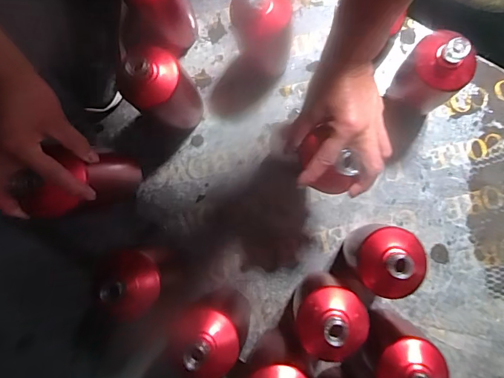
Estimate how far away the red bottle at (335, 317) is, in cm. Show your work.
Opposite edges: (328, 274), (328, 362)
True span: about 11.1 cm
Apparent span = 362 - 274 = 88 px
Focal length: about 410 px
Distance = focal length * true span / apparent span = 410 * 11.1 / 88 = 51.7 cm
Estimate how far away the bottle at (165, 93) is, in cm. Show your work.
Opposite edges: (125, 56), (200, 121)
True span: about 14.1 cm
Apparent span = sqrt((200 - 125)^2 + (121 - 56)^2) = 99 px
Distance = focal length * true span / apparent span = 410 * 14.1 / 99 = 58.4 cm
